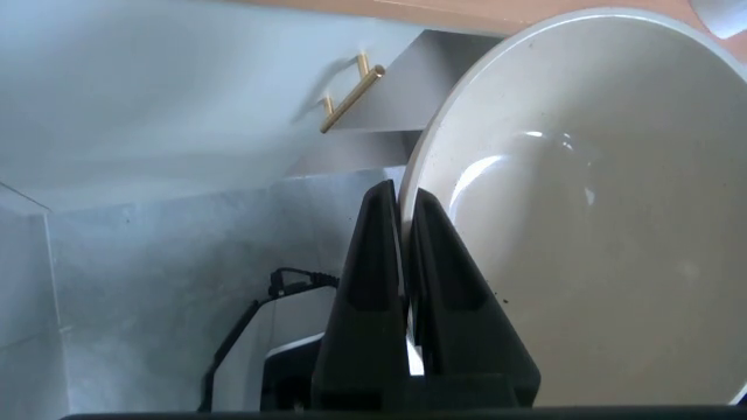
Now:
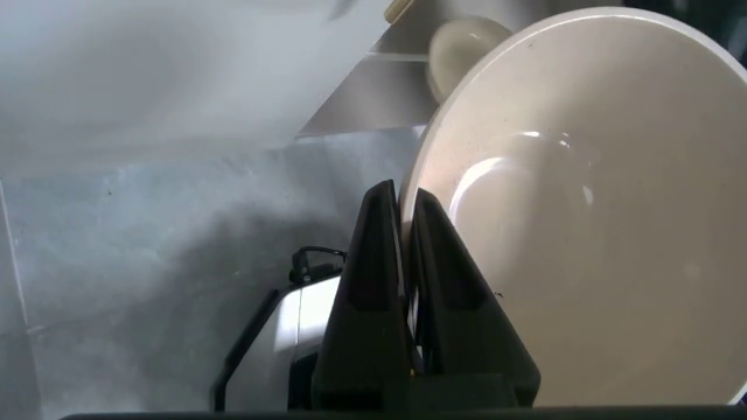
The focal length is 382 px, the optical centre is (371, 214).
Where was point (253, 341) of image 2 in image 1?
[236, 341]
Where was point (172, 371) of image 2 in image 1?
[170, 367]
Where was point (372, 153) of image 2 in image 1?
[346, 189]
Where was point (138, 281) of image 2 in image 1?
[146, 292]
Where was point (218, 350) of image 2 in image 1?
[209, 351]
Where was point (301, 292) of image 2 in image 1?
[275, 303]
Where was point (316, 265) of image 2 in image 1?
[290, 283]
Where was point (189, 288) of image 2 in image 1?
[188, 299]
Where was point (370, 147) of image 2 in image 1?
[344, 184]
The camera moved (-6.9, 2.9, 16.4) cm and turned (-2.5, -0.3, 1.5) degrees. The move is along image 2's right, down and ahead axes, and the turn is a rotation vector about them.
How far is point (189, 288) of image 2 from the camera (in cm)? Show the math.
Same point in image 1: (188, 299)
Lens distortion: small
Corrected for the turn = (188, 299) rotated by (2.5, 0.3, -1.5) degrees = (194, 286)
Parallax in x = 194 - 189 = 5 px, too small to triangulate
Depth: about 68.1 cm
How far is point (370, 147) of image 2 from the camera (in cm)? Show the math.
Same point in image 1: (344, 184)
Lens distortion: small
Corrected for the turn = (344, 184) rotated by (2.5, 0.3, -1.5) degrees = (345, 168)
Parallax in x = 345 - 370 = -25 px
Pixels from centre = 345 - 371 = -26 px
Depth = (focal length * move right - pixels from centre * move ahead) / parallax = (382 * (-6.9) - (-26) * 16.4) / (-25) = (-2635.8 - (-426.4)) / (-25) = -2209.4 / (-25) = 88.4 cm
